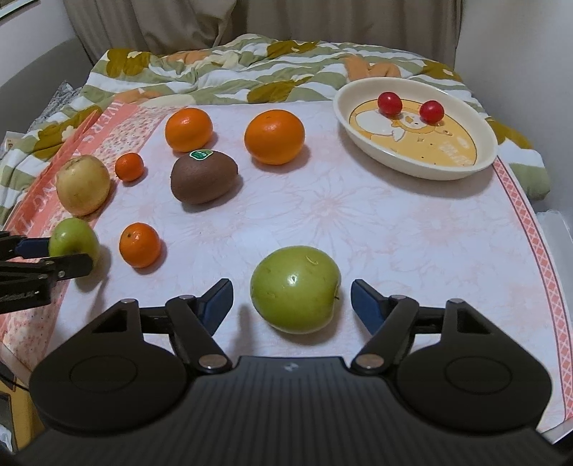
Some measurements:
[request] how far between the plate seen at 454,148 and the green apple seen at 295,284
Options: 81.6 cm | 26.3 cm | 46.4 cm
[reply] 26.3 cm
[request] Give the depth of the kiwi relative to the camera.
Options: 21.9 cm | 14.1 cm | 53.3 cm | 34.2 cm
[reply] 21.9 cm
[request] The green apple seen at 295,284: how wide?
Options: 2.9 cm | 4.4 cm | 1.9 cm
[reply] 4.4 cm
